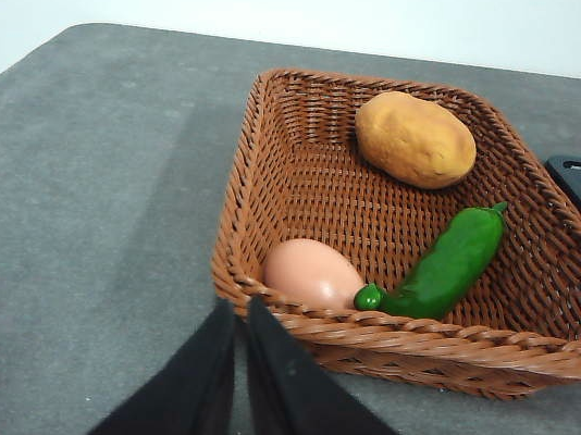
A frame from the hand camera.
What width must the gripper clear to close on the potato at (417, 138) in cm?

approximately 6.4 centimeters

Which is nearer to the camera, would you say: the pale egg at (311, 273) or the potato at (417, 138)?

the pale egg

Which one is deeper in the image, the green pepper at (445, 264) or the gray table at (49, 206)?

the gray table

how long is the thing, the potato at (417, 138)
Use cm.

approximately 9.0 centimeters

Now find how far the pale egg at (311, 273) is from the potato at (417, 138). Use cm.

approximately 16.1 centimeters

